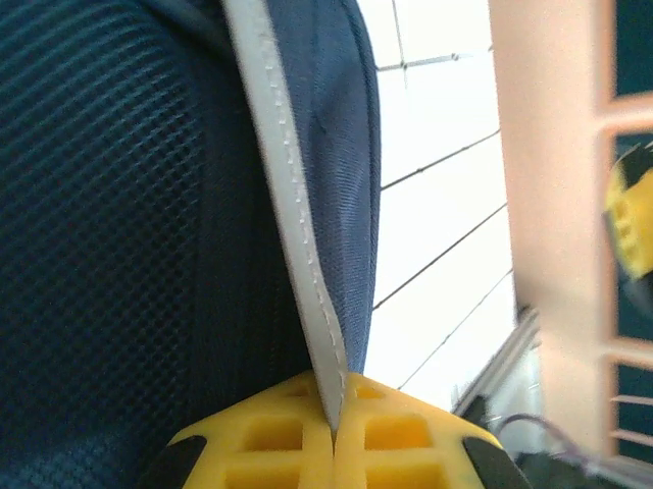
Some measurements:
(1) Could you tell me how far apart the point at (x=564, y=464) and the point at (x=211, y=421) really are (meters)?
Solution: 0.480 m
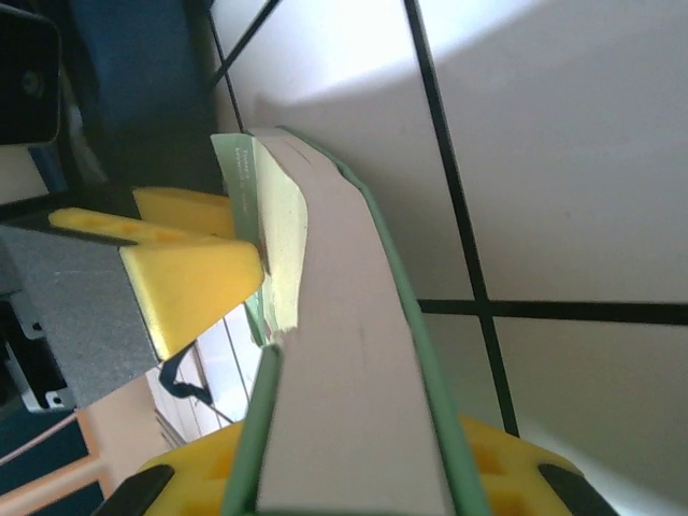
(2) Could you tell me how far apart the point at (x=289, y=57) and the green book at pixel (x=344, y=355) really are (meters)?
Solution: 0.107 m
